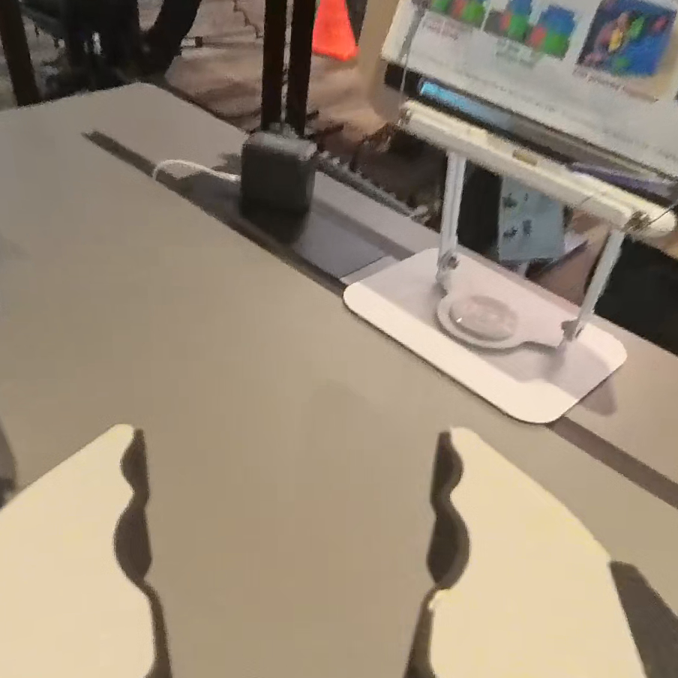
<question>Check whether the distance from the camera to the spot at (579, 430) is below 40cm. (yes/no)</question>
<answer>No.</answer>
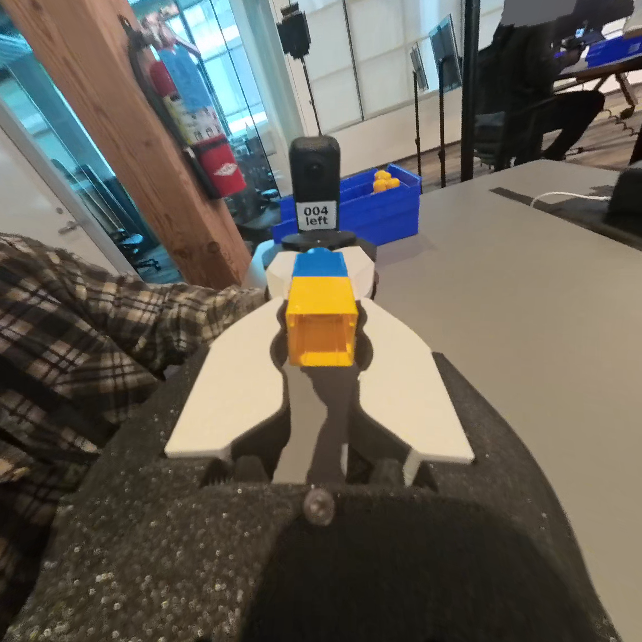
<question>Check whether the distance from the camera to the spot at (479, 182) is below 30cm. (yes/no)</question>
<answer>No.</answer>
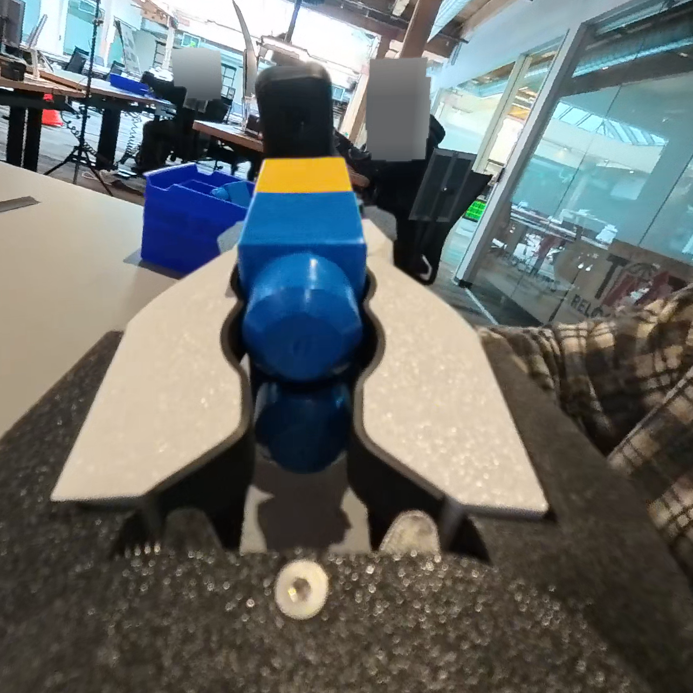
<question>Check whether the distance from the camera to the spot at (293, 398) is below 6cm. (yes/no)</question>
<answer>No.</answer>
